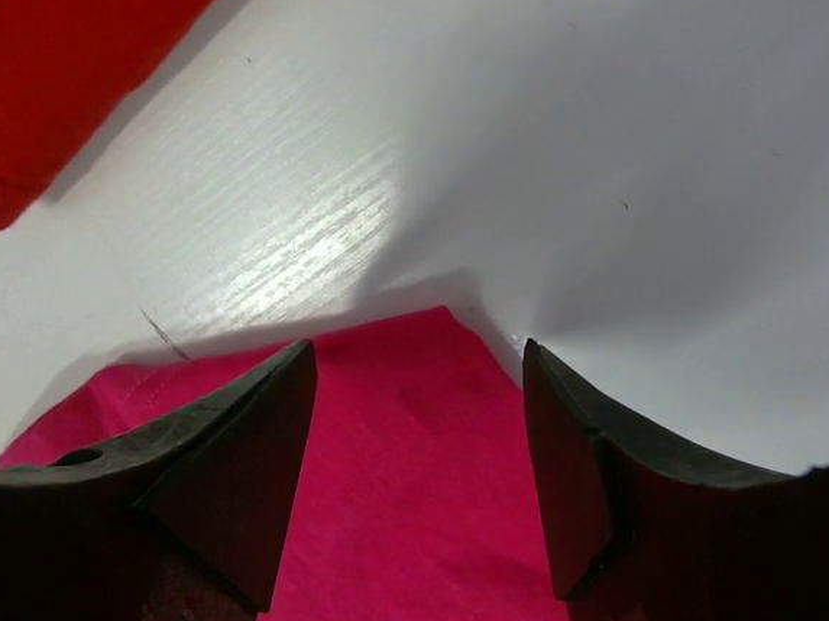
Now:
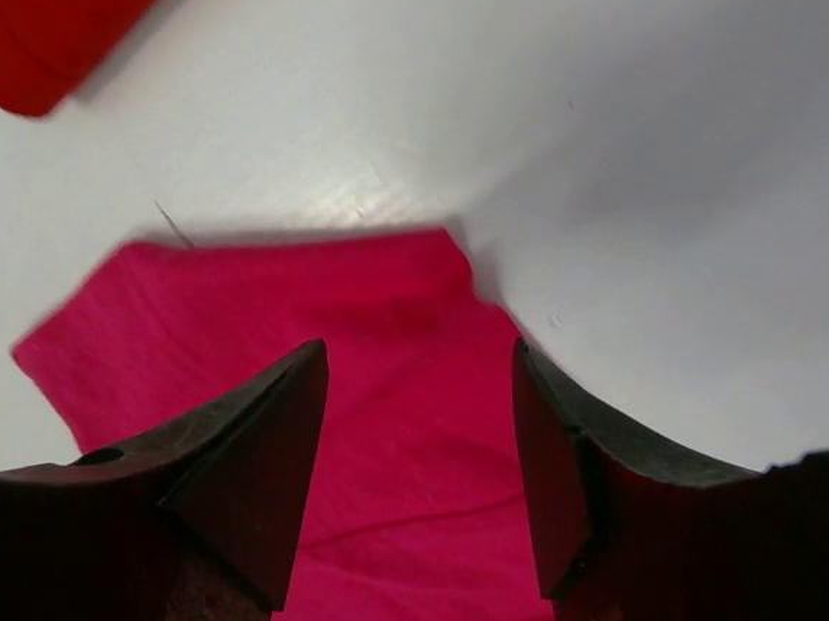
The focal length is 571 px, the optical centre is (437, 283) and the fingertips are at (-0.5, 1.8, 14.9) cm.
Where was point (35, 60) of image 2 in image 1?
out of view
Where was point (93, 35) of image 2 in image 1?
[56, 143]
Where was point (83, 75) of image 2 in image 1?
[46, 183]
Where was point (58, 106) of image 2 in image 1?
[22, 215]
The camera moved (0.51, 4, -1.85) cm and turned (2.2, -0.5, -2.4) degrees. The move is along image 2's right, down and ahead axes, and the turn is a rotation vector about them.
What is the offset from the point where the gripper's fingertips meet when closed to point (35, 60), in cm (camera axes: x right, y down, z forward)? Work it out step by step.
Same point in image 1: out of view, so can't triangulate
Depth ≈ 17.3 cm
Right of the camera ≈ -12.4 cm
Down from the camera ≈ -6.9 cm
Offset = (right, down, depth) − fingertips = (-12.4, -6.9, 17.3) − (-0.5, 1.8, 14.9) = (-11.9, -8.7, 2.4) cm
Between the fingers? no
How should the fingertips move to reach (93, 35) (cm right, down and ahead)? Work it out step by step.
Same point in image 1: (56, 143)
Lens distortion: small
With the camera's turn undone = (56, 143) rotated by (-2.2, 0.5, 2.4) degrees = (72, 151)
Disparity in y = 151 − 35 = 116 px
Pixels from centre = 151 − 283 = -132 px
Depth = (focal length × move down − pixels from centre × move ahead) ÷ disparity = (571 × 4 − (-132) × (-1.85)) ÷ 116 = (2284 − 244.2) ÷ 116 = 2039.8 ÷ 116 = 17.6 cm
Right of the camera ≈ -10.8 cm
Down from the camera ≈ -7.8 cm
Offset = (right, down, depth) − fingertips = (-10.8, -7.8, 17.6) − (-0.5, 1.8, 14.9) = (-10.3, -9.6, 2.7) cm
Between the fingers? no
